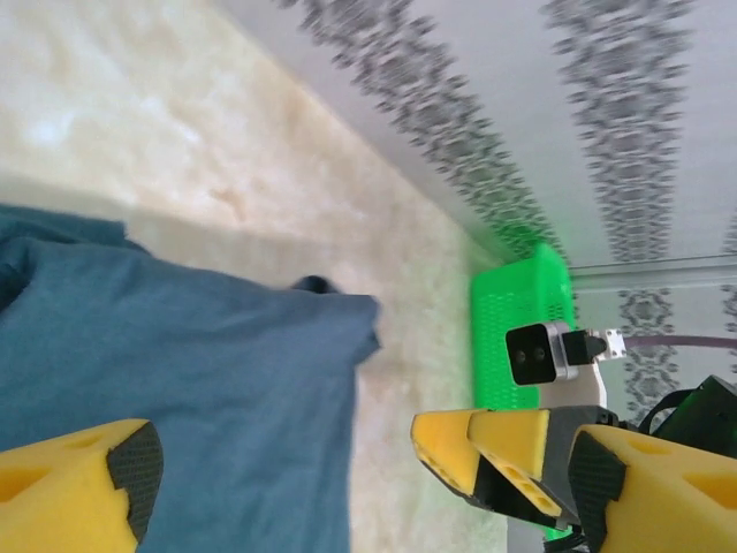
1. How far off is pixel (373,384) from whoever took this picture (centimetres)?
I'd estimate 38.6 centimetres.
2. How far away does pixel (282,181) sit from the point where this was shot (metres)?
The camera is 0.306 metres from pixel (282,181).
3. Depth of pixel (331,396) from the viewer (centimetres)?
That's 29.7 centimetres.
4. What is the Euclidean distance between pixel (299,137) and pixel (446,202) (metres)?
Straight line: 0.247 metres.
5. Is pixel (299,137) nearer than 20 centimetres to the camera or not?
No
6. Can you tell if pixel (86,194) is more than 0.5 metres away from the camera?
No
